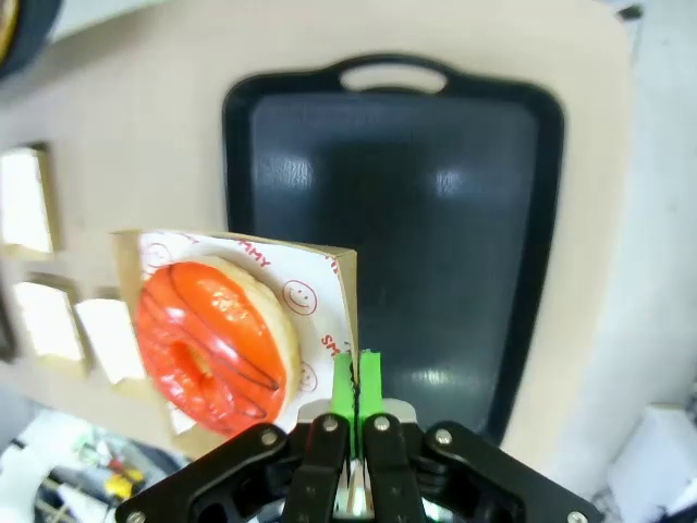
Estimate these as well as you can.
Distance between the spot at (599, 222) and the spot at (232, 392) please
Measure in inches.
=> about 13 in
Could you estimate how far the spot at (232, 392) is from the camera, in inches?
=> about 7 in
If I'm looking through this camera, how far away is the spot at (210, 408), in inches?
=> about 7 in
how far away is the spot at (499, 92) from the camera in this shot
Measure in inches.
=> about 11 in
